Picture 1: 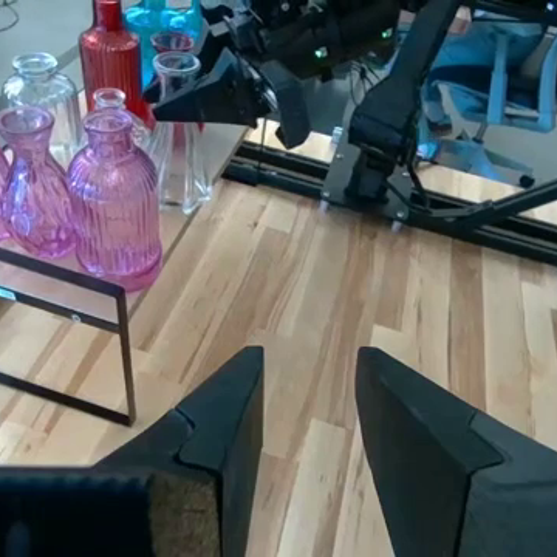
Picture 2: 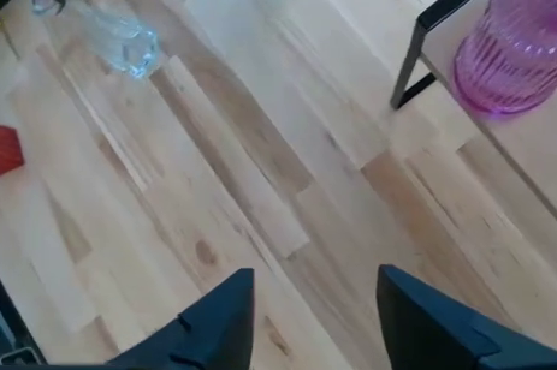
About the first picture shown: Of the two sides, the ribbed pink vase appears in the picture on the left.
